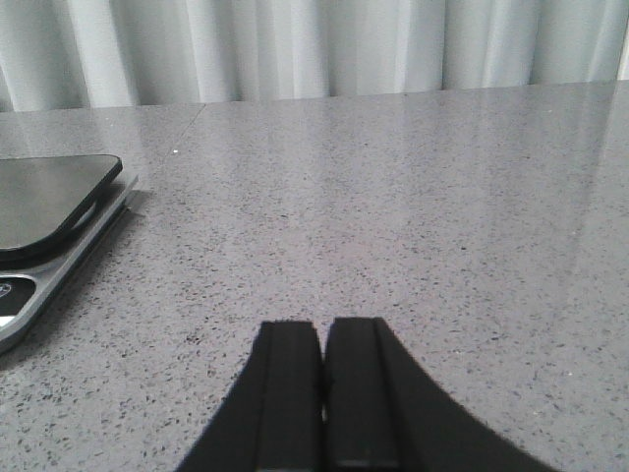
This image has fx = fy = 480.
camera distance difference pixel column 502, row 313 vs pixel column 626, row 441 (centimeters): 6.6
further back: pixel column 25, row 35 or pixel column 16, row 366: pixel column 25, row 35
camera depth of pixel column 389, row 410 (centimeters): 7.9
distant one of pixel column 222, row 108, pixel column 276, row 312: pixel column 222, row 108
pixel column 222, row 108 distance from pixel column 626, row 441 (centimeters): 56.4
